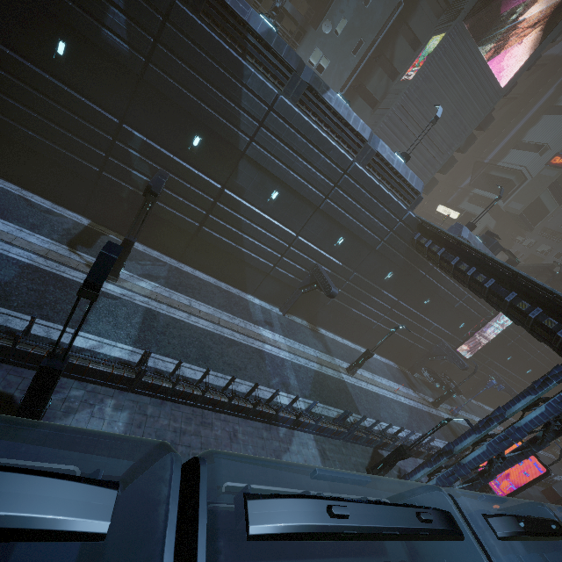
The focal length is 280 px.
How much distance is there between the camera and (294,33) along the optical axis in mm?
23891

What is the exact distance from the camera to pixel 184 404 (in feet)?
36.0

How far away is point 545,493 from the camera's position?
86.1 ft

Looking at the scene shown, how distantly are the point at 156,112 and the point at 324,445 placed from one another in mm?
19098

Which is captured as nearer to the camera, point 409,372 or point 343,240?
point 343,240

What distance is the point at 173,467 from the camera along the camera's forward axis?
14.5 ft

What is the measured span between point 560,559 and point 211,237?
21838mm

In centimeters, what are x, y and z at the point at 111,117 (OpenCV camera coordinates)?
(-866, -835, 1433)

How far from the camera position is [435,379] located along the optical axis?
29.3m

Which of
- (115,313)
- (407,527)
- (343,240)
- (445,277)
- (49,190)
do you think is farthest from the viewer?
(445,277)

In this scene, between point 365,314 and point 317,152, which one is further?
point 365,314

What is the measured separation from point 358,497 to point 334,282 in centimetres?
1617

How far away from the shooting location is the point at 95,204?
53.9 feet

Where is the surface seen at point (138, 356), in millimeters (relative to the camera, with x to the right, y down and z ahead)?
(-5812, 3058, 11445)

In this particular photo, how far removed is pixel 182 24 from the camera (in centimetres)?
1302

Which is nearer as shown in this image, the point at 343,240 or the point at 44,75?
the point at 44,75

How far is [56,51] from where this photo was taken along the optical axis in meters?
12.8

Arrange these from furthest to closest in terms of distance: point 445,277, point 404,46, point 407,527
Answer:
point 404,46 > point 445,277 > point 407,527

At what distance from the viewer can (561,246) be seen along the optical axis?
52375 millimetres

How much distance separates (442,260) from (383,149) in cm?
845

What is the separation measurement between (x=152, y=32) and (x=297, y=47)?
53.9ft

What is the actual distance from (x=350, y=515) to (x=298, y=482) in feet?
24.0

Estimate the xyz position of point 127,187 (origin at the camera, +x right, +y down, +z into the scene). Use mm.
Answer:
(-8793, -5367, 16125)
